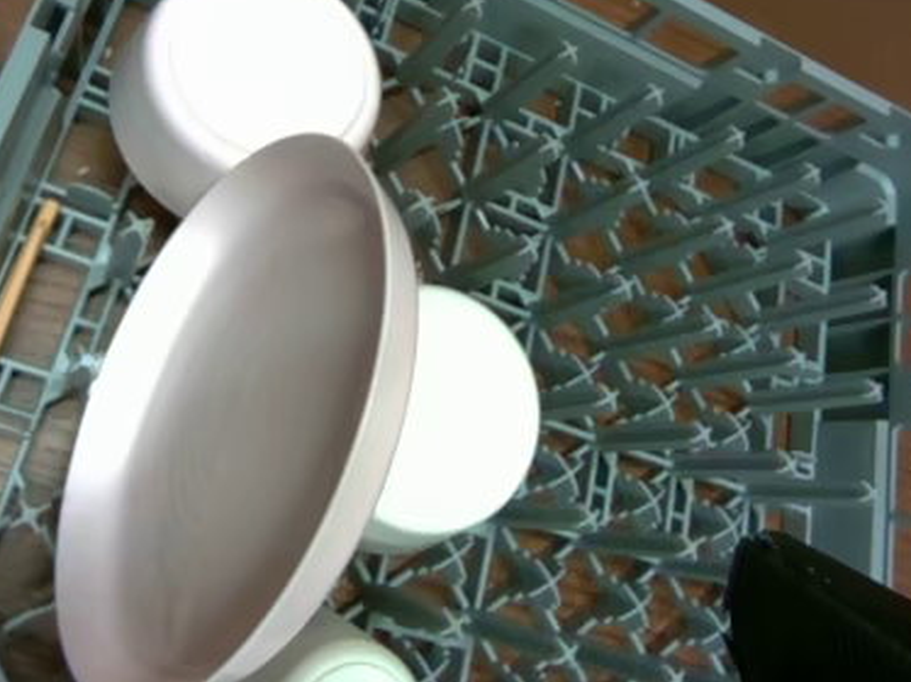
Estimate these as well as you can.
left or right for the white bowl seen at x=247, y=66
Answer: The white bowl seen at x=247, y=66? left.
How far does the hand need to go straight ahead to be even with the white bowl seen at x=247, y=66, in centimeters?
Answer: About 24.7 centimeters, forward only.
